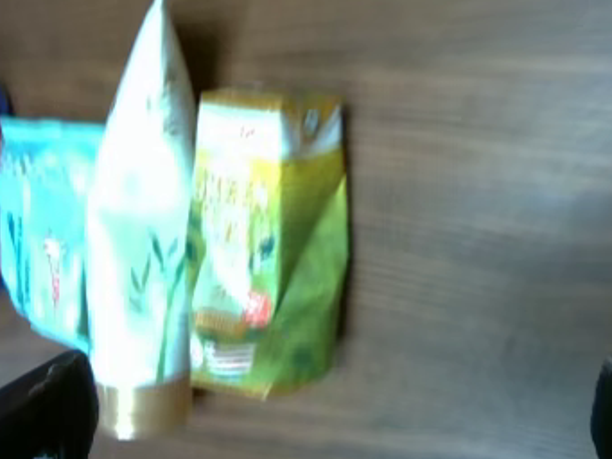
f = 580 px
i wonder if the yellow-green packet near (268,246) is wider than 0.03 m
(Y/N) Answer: Y
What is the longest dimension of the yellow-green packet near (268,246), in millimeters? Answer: 123 mm
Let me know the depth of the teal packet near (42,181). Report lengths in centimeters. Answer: 32.2 cm
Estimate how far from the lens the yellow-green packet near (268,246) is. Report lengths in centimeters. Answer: 24.7 cm
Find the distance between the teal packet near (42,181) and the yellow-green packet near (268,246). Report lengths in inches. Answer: 6.2 in
